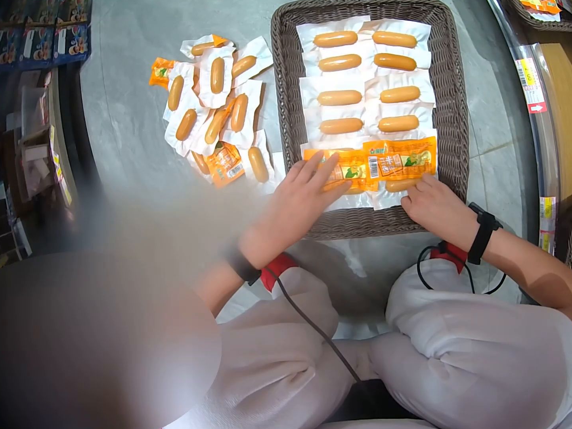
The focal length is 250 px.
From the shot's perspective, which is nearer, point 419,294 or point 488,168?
point 419,294

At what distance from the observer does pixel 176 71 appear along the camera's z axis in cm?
39.4

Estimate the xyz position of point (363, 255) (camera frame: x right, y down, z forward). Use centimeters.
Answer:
(15.5, 8.6, 47.8)

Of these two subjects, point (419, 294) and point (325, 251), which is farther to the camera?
point (325, 251)

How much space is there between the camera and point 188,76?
0.391m

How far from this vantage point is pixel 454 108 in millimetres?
288

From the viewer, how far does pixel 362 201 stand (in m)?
0.414

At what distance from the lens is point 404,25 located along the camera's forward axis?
27.8cm

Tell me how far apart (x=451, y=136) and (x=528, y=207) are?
1.021 feet

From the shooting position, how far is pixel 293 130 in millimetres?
361

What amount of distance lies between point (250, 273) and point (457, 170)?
348 millimetres

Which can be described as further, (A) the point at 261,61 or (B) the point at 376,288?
(B) the point at 376,288

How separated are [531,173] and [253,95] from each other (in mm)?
611

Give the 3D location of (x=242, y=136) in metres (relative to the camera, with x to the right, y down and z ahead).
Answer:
(-0.082, -0.139, 0.426)

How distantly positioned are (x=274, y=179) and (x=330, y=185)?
112 mm

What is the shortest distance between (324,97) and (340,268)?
0.339m

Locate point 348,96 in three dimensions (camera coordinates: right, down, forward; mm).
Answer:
(98, -190, 353)

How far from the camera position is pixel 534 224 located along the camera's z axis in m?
0.358

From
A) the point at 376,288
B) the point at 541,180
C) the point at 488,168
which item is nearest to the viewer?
the point at 541,180

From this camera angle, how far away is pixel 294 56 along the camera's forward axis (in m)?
0.334

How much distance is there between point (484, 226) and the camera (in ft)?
0.795

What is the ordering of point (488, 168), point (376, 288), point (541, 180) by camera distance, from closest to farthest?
point (541, 180) < point (488, 168) < point (376, 288)

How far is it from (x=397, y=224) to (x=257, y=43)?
409 mm
